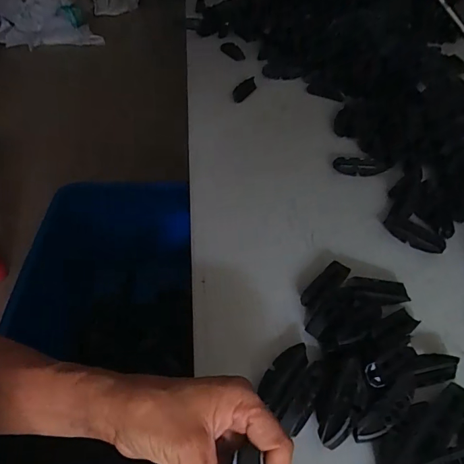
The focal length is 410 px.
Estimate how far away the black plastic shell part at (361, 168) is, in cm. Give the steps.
Edges: (332, 163), (390, 167)
Real size ≈ 8.2 cm
Size in pixels = √((390 − 332)² + (167 − 163)²) = 58 px
Distance = focal length × real size ÷ size in pixels = 410 × 8.2 ÷ 58 = 58.0 cm
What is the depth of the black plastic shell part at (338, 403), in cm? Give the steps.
Edges: (360, 364), (321, 443)
Real size ≈ 7.3 cm
Size in pixels = √((360 − 321)² + (443 − 364)²) = 88 px
Distance = focal length × real size ÷ size in pixels = 410 × 7.3 ÷ 88 = 34.0 cm
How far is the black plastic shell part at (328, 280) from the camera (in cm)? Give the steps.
Edges: (344, 265), (303, 306)
Real size ≈ 6.1 cm
Size in pixels = √((344 − 303)² + (306 − 265)²) = 58 px
Distance = focal length × real size ÷ size in pixels = 410 × 6.1 ÷ 58 = 43.1 cm
